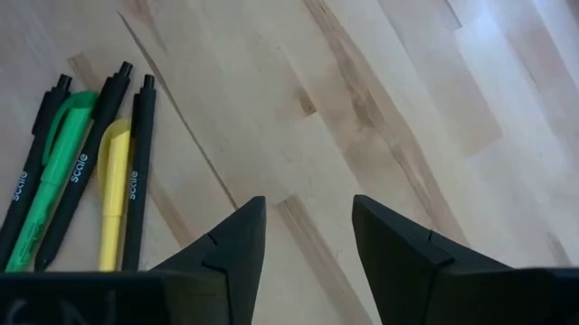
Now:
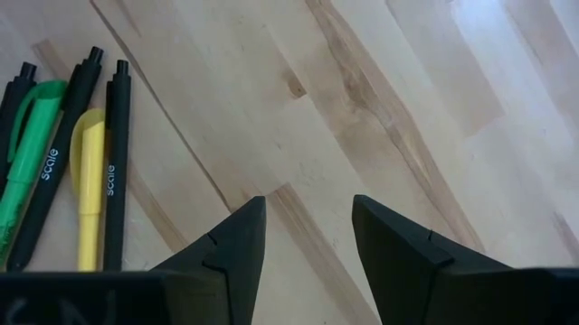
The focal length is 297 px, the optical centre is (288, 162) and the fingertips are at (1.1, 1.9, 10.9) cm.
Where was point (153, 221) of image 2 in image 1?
[169, 224]
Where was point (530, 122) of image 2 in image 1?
[528, 145]
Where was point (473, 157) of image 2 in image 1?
[472, 177]
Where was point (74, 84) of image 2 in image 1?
[105, 95]
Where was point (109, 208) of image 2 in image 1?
[130, 210]
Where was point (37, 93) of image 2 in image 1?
[71, 103]
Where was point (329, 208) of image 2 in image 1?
[334, 219]
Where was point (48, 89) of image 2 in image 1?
[81, 100]
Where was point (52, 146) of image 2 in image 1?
[82, 152]
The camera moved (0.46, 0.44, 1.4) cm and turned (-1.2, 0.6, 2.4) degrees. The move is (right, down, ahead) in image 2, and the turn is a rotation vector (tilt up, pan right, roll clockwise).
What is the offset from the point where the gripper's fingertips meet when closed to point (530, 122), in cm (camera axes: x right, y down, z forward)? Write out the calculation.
In image 1: (528, 145)
Lens distortion: small
With the camera's turn undone = (528, 145) rotated by (1.2, -0.6, -2.4) degrees = (522, 129)
Shift in x = 522 - 530 = -8 px, too small to triangulate
Estimated depth: about 23.7 cm
Right of the camera: about 19.6 cm
Down from the camera: about -3.2 cm
Offset = (right, down, depth) - fingertips = (19.6, -3.2, 23.7) - (1.1, 1.9, 10.9) = (18.5, -5.1, 12.8) cm
Would the fingertips close on that exact spot? no
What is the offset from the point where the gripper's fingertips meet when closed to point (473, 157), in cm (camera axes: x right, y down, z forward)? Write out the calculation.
In image 1: (472, 177)
Lens distortion: small
With the camera's turn undone = (472, 177) rotated by (1.2, -0.6, -2.4) degrees = (468, 163)
Shift in y = 163 - 157 = 6 px, too small to triangulate
Estimated depth: about 22.7 cm
Right of the camera: about 14.3 cm
Down from the camera: about -0.3 cm
Offset = (right, down, depth) - fingertips = (14.3, -0.3, 22.7) - (1.1, 1.9, 10.9) = (13.2, -2.2, 11.8) cm
Would the fingertips close on that exact spot? no
